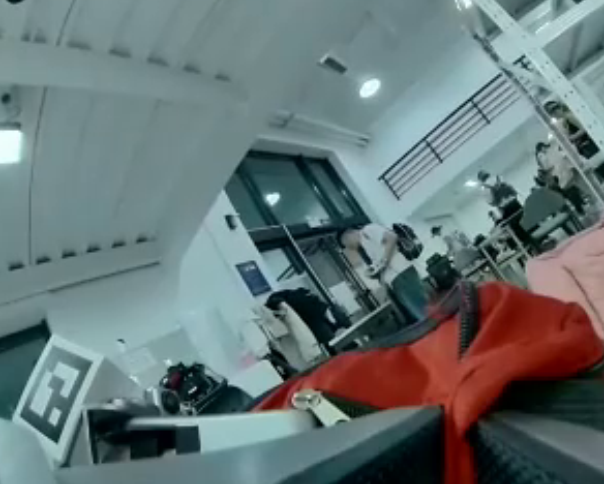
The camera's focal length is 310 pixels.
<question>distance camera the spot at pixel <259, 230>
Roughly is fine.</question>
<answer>About 4.8 metres.</answer>
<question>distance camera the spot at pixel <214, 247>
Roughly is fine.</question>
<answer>About 3.9 metres.</answer>
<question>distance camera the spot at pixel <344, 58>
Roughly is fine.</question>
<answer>About 5.3 metres.</answer>
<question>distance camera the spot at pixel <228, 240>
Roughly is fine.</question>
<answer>About 4.1 metres.</answer>
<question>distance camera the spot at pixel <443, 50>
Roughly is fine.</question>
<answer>About 5.4 metres.</answer>
